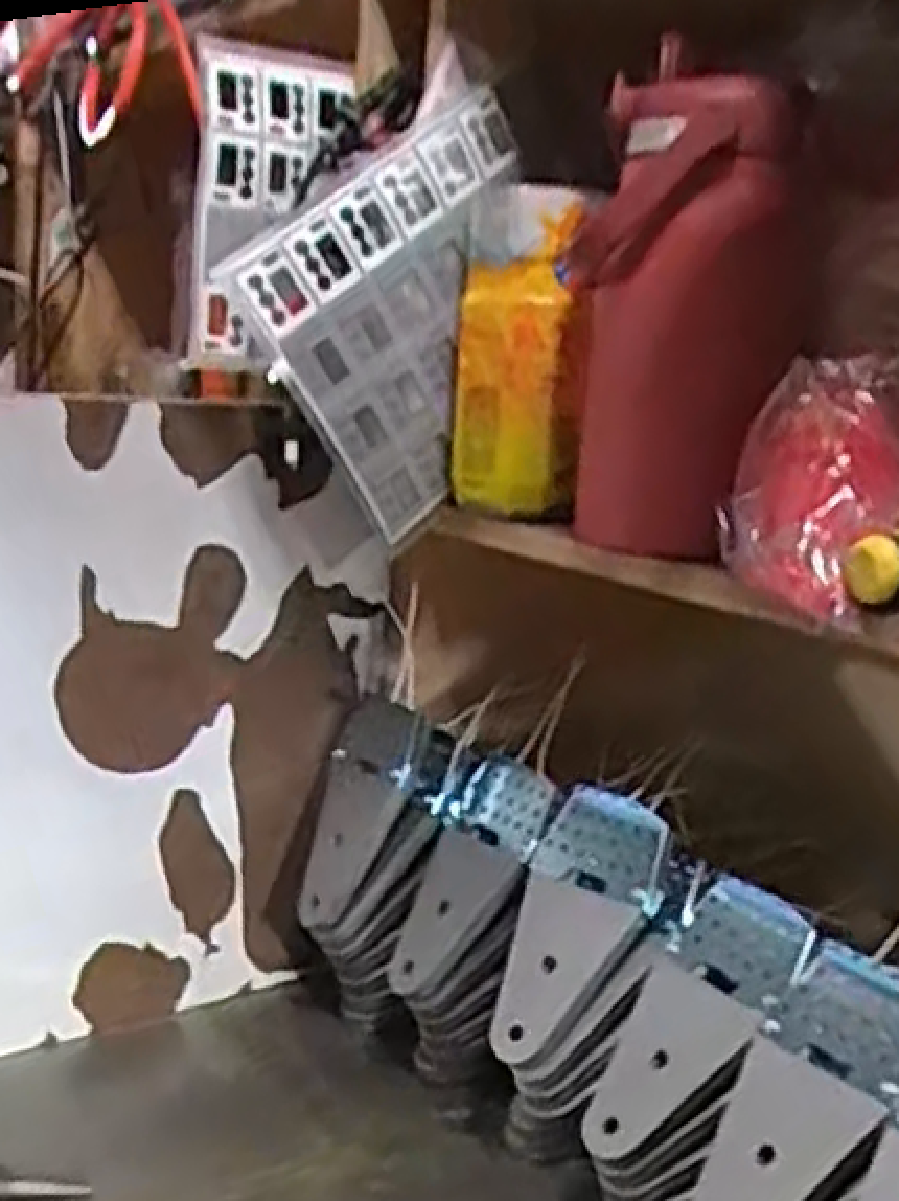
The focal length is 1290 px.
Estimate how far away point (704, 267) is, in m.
0.558
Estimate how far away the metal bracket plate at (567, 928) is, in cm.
64.5
